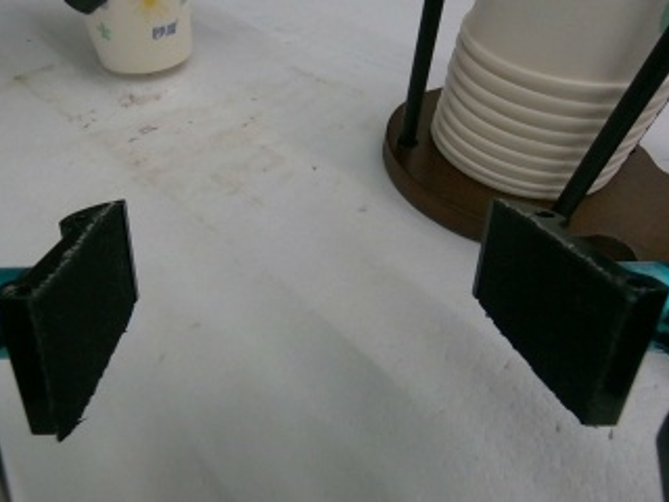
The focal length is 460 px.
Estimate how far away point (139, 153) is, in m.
0.205
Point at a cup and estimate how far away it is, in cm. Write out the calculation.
Pixel: (139, 28)
Edge pixels: (90, 36), (191, 36)
Size in pixels = 191 - 90 = 101 px
Real size: about 5.3 cm
Distance from the camera = focal length * real size / size in pixels = 460 * 5.3 / 101 = 24.1 cm
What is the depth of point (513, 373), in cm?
13.2
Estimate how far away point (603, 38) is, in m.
0.127
